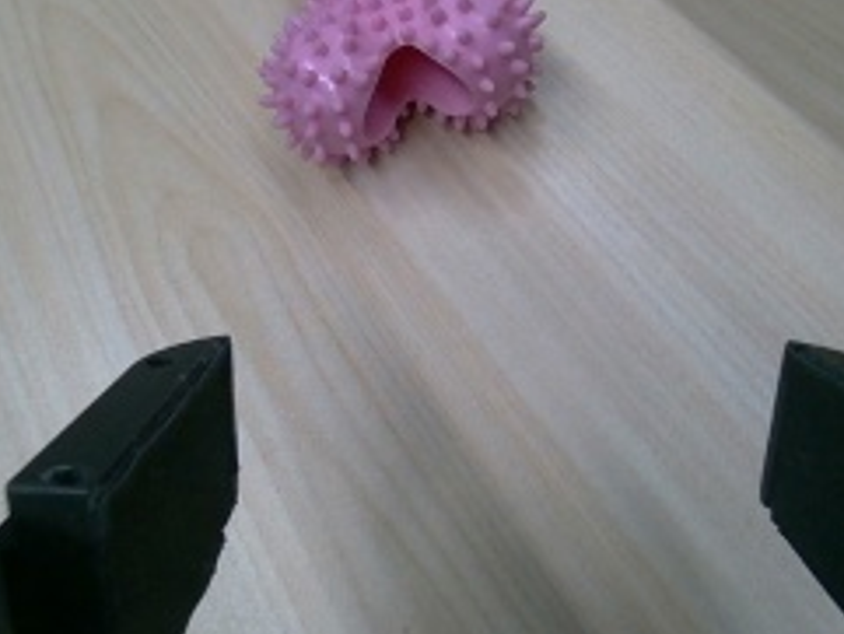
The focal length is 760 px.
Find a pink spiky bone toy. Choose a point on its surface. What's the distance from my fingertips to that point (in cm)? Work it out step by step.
Where the fingertips would meet: pixel (486, 369), depth ≈ 11.2 cm
Pink spiky bone toy: pixel (407, 36), depth ≈ 14.9 cm
Forward = object depth - fingertip depth = 14.9 - 11.2 = 3.7 cm
Right of the fingertips ≈ -1.2 cm
Down from the fingertips ≈ -6.3 cm
Distance = √(forward² + right² + down²) = √(3.7² + (-1.2)² + (-6.3)²) = 7.4 cm
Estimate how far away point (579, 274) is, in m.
0.153
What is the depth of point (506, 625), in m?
0.130
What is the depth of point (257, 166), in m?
0.176
